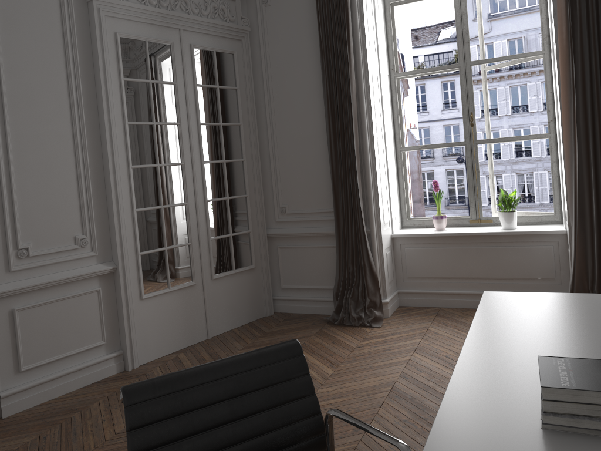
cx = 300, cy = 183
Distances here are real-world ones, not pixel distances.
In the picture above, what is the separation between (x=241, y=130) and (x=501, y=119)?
4342 millimetres

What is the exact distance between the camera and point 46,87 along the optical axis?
354 cm

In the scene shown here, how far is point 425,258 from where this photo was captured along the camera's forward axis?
15.8 feet

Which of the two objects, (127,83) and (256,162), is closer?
(127,83)

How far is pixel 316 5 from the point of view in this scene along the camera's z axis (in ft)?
15.2

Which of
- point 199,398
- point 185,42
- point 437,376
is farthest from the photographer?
point 185,42

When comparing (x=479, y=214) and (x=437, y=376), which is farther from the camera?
(x=479, y=214)

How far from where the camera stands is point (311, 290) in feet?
16.2

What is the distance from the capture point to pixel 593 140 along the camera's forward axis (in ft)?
12.5

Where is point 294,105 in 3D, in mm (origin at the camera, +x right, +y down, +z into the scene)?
(-58, -729, 4891)

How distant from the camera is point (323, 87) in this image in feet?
15.3

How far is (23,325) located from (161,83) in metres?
2.03

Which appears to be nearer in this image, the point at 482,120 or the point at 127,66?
the point at 127,66

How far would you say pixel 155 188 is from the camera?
411 cm

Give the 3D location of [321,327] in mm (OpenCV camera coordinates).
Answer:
(184, 1244, 4463)

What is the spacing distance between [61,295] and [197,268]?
112cm

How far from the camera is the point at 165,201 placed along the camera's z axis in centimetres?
417

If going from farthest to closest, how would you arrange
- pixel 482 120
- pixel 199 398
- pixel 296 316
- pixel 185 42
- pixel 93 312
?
pixel 482 120 > pixel 296 316 > pixel 185 42 > pixel 93 312 > pixel 199 398

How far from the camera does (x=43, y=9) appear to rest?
3550 millimetres

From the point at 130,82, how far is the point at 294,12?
1717 millimetres

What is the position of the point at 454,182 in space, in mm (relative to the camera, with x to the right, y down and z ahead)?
(2297, -15, 7736)

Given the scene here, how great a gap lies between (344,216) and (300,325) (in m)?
1.03

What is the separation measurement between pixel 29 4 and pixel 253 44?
2074 millimetres
